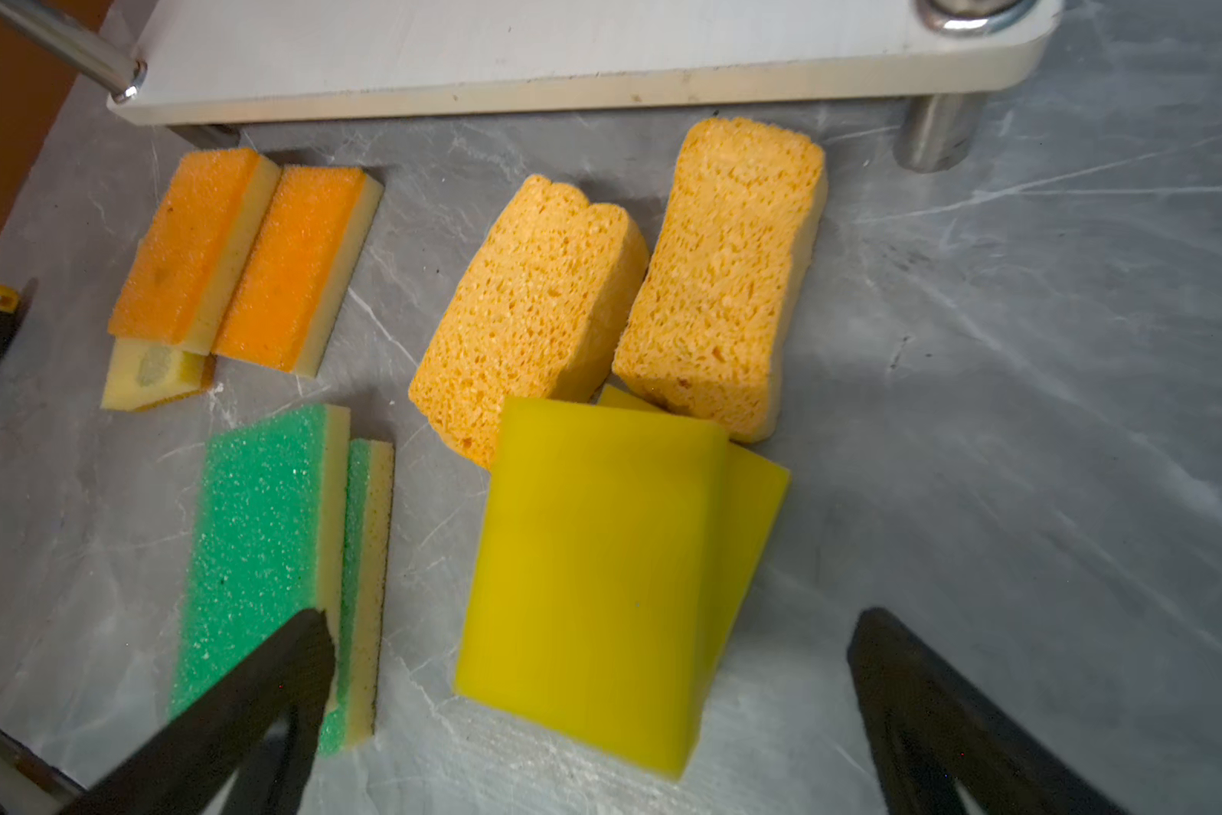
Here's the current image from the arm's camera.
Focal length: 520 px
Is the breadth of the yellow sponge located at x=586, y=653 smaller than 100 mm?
Yes.
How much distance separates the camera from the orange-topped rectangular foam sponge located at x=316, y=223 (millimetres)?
Approx. 295 mm.
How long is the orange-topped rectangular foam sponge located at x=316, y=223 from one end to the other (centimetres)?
Approx. 11.3 cm.
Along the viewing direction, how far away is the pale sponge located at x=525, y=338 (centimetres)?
Approx. 20.6 cm.
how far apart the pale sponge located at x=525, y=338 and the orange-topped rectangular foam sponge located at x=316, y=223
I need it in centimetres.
Approx. 17.0 cm.
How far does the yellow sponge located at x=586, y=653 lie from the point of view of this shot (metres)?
Approx. 0.142 m.
